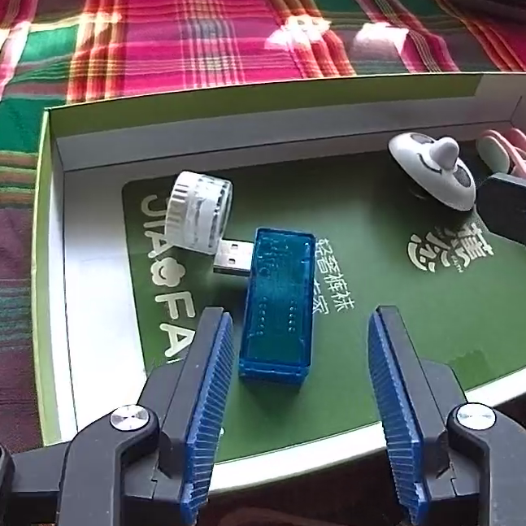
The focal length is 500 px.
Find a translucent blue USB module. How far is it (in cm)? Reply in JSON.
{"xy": [281, 284], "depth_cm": 16.3}
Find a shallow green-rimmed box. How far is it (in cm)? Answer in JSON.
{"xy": [119, 302], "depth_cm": 16.5}
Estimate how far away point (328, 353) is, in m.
0.164
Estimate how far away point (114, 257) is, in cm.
17.6
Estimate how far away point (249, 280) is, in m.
0.161
